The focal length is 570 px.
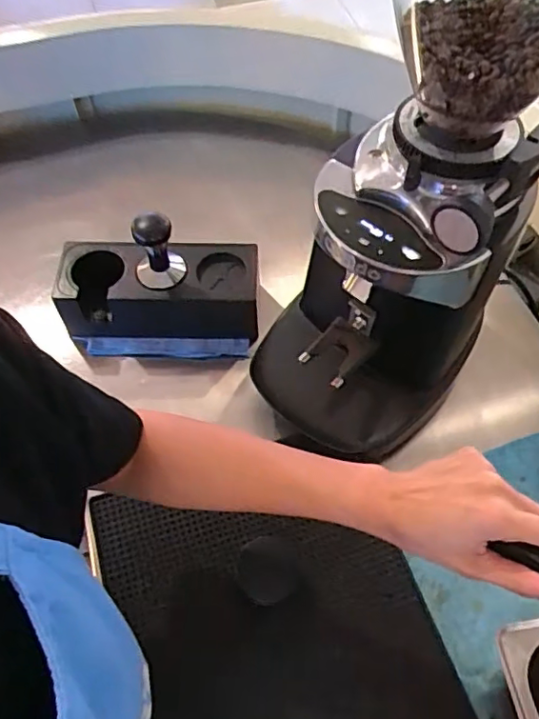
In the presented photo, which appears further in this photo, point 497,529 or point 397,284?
point 397,284

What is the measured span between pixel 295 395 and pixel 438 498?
0.799ft

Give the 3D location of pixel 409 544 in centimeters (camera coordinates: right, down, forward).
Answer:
(10.2, 13.4, 41.1)

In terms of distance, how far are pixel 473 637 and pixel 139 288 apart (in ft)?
1.67

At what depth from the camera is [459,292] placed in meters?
0.49

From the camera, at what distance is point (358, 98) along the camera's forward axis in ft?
2.83

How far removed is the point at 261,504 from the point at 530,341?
48.9cm

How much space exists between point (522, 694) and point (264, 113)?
2.786ft

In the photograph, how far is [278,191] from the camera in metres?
0.89

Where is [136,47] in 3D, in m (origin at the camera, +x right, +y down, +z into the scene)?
(-0.194, -0.456, 0.849)

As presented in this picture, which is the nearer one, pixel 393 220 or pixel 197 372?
pixel 393 220

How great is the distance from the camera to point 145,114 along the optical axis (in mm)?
936

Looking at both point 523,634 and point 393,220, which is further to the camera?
point 393,220

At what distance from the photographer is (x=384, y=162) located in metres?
0.51

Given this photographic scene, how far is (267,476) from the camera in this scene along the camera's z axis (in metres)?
0.44

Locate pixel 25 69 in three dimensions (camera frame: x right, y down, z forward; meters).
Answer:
(-0.357, -0.424, 0.848)

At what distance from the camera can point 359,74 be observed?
0.82 meters

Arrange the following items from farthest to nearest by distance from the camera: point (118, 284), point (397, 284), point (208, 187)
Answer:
1. point (208, 187)
2. point (118, 284)
3. point (397, 284)

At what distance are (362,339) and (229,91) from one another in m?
0.53

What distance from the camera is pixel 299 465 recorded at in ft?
1.46

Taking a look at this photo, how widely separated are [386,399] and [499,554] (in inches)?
9.87

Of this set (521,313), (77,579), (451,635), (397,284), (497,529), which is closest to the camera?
(77,579)

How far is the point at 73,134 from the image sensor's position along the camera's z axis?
0.93 meters
